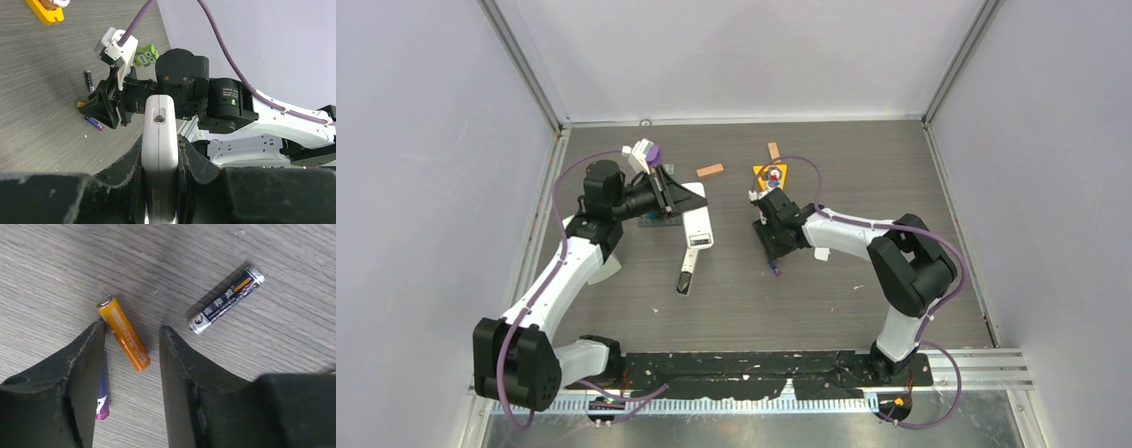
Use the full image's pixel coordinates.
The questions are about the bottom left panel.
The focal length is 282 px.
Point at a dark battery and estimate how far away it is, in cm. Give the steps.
Position in the image: (226, 299)
Edges: (190, 329), (259, 271)
Apparent size = √((259 - 190)² + (329 - 271)²) = 90 px
Physical size ≈ 4.2 cm
Depth = focal length · physical size / apparent size = 282 · 4.2 / 90 = 13.2 cm
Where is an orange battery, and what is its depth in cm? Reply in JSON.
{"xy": [123, 332], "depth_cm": 14.7}
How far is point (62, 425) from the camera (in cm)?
6.7
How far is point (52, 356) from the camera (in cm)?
9.7
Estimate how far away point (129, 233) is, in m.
0.13
